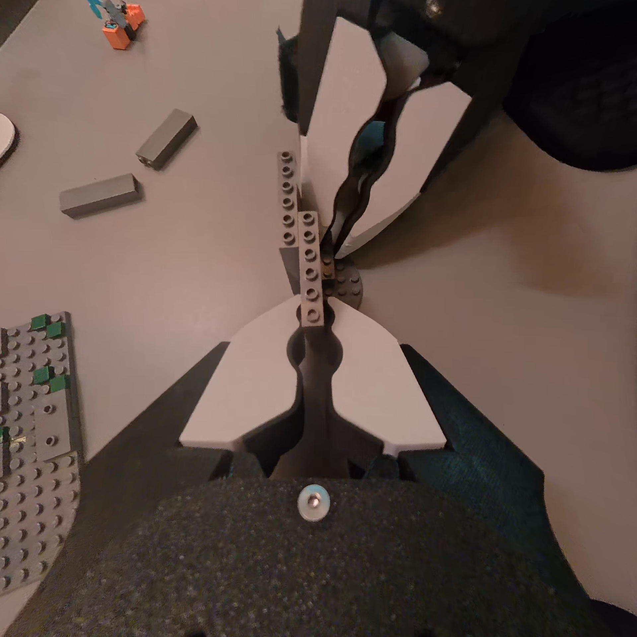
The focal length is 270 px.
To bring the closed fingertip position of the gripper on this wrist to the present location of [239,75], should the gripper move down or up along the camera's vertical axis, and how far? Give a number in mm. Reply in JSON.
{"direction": "up", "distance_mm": 191}

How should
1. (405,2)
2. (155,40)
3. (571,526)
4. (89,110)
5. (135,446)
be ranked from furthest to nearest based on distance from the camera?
(155,40), (89,110), (571,526), (405,2), (135,446)

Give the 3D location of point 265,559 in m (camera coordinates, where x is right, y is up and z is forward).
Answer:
(-0.008, -0.038, 0.042)

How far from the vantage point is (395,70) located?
12.4cm

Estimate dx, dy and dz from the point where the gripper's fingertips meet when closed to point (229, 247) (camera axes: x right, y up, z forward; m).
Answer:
(-0.057, 0.037, 0.031)

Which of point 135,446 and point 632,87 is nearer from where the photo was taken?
point 135,446

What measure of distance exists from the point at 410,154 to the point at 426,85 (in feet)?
0.087

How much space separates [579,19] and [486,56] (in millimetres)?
195

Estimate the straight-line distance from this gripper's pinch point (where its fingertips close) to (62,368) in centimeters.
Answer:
14.5

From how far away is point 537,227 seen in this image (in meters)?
0.174

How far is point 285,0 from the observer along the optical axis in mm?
248

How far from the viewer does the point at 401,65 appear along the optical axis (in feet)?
0.404

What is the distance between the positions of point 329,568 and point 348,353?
57 mm

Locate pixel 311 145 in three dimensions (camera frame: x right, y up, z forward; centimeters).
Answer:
(-0.3, 8.0, 12.3)

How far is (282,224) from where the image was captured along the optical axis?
10.8 cm

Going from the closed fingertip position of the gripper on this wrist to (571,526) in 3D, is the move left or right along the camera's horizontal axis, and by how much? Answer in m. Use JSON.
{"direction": "right", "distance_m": 0.121}

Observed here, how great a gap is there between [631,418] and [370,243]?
0.168 m

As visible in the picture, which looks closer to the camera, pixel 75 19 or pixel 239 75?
pixel 239 75

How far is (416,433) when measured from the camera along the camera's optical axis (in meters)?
0.066

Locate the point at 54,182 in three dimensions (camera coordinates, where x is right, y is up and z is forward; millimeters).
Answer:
(-190, 98, 192)

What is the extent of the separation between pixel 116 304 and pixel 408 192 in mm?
181

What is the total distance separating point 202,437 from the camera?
0.063m

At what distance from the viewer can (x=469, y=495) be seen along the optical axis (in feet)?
0.178

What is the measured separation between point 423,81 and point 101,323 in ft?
0.707

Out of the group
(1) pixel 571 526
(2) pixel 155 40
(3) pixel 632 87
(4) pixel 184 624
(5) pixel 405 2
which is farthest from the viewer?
(2) pixel 155 40

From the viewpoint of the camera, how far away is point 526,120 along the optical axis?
0.192 metres

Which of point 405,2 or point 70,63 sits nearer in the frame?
point 405,2
